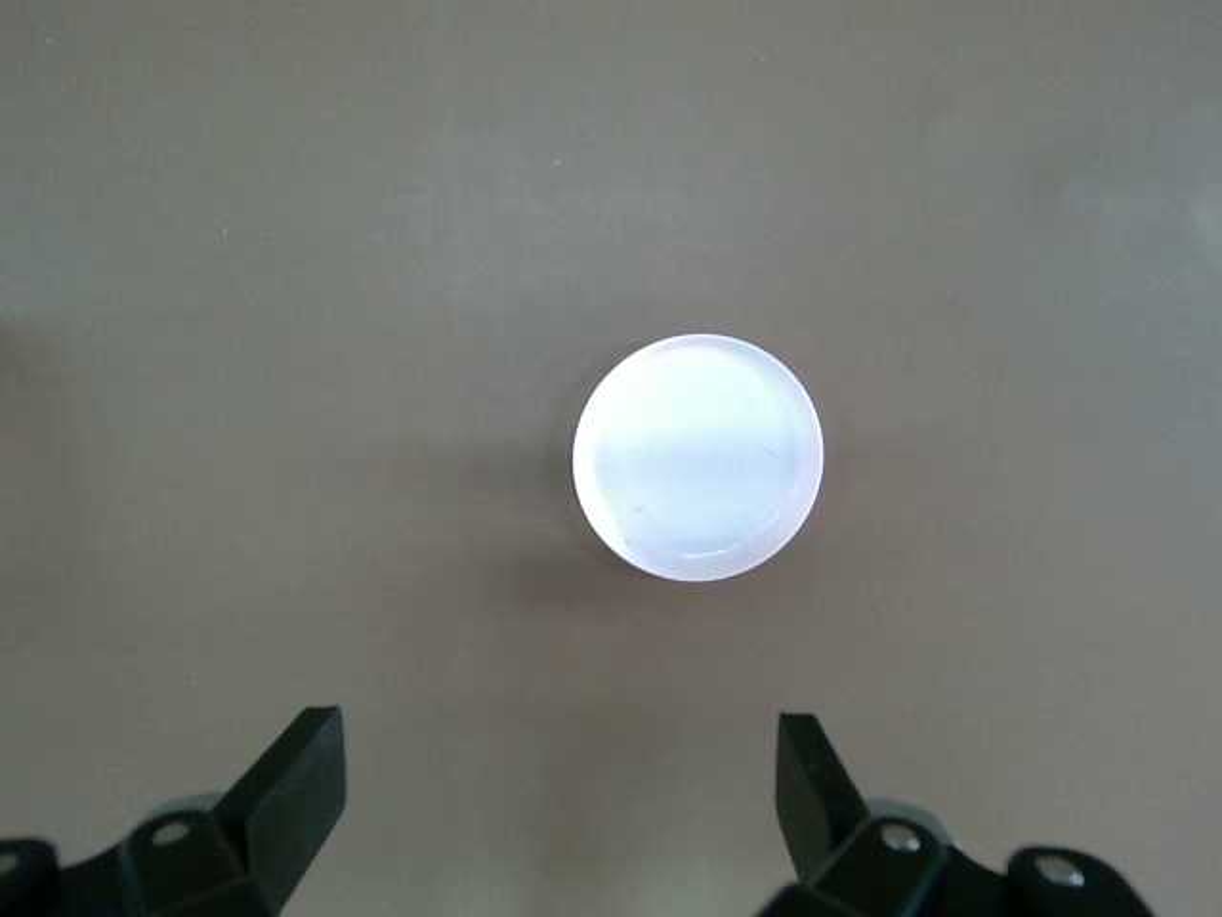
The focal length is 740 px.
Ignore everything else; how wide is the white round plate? Approximately 183 millimeters
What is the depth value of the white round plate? Approximately 553 millimeters
